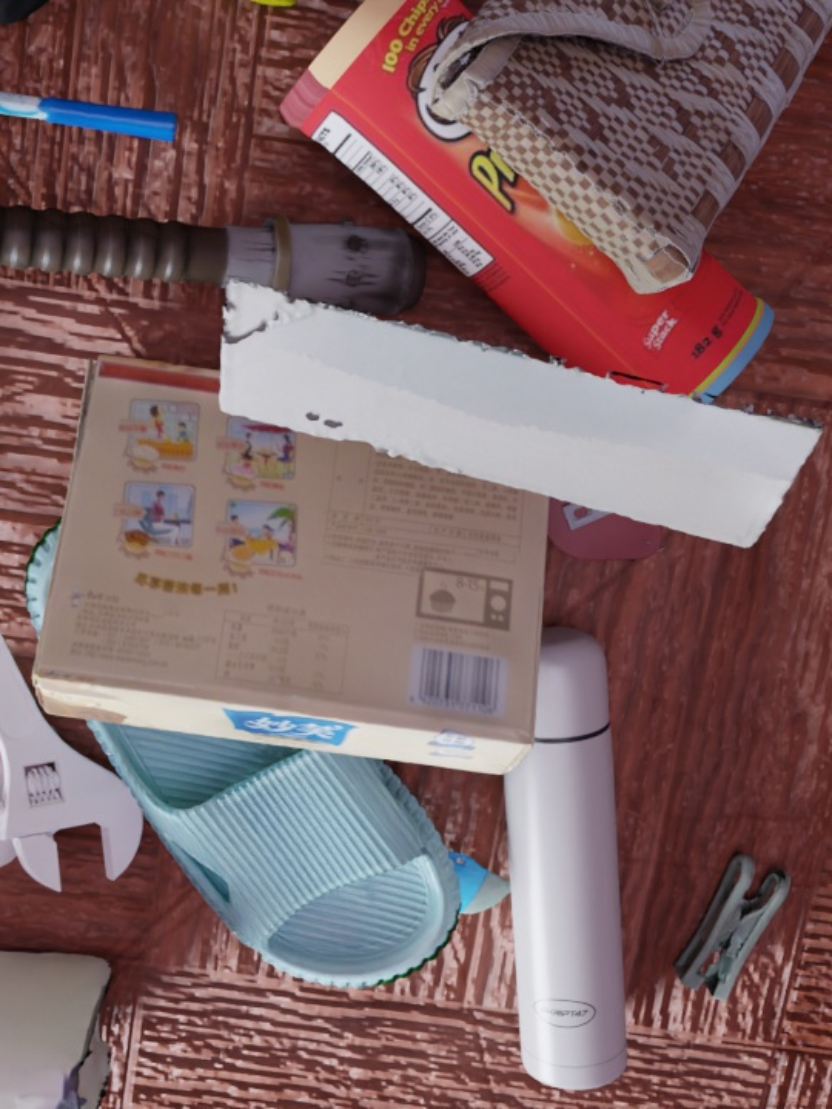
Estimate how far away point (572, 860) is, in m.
0.66
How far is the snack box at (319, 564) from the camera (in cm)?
61.7
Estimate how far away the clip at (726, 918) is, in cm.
71.2
